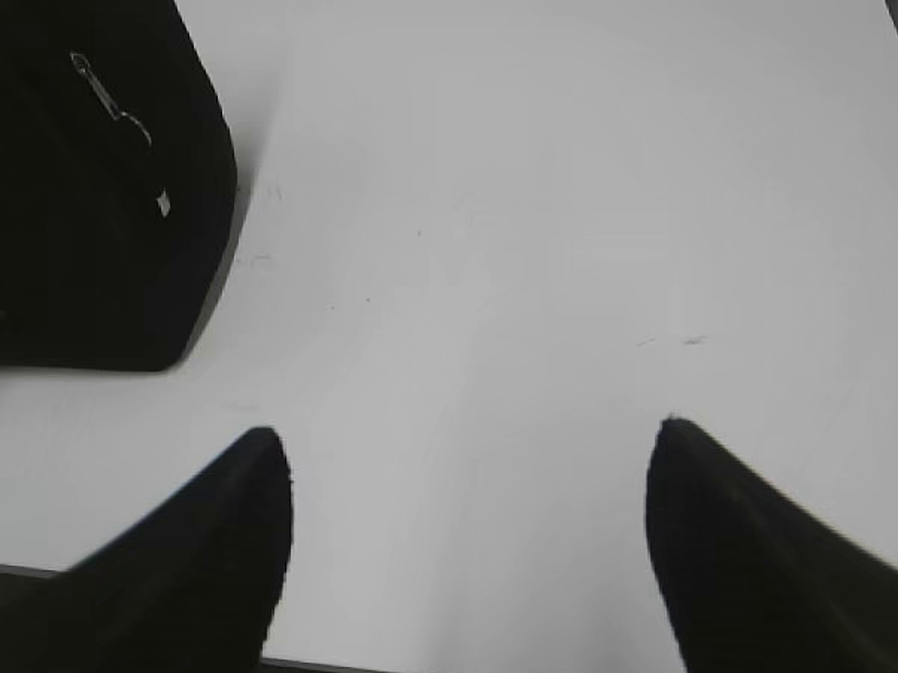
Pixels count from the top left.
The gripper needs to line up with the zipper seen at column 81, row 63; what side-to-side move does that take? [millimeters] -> left: 161 mm
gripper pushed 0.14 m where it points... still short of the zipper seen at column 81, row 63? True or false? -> true
